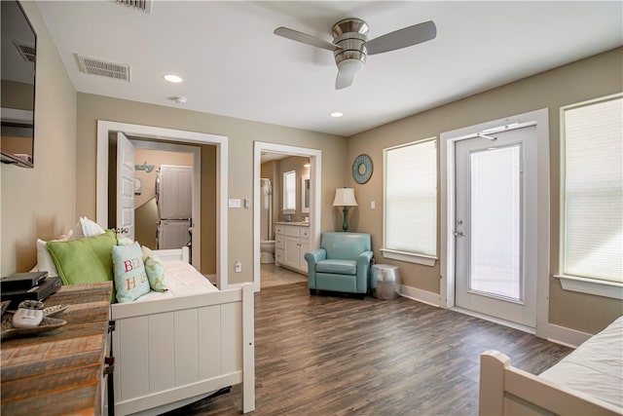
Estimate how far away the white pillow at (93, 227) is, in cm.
200.6
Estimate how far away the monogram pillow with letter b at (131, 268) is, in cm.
178.1
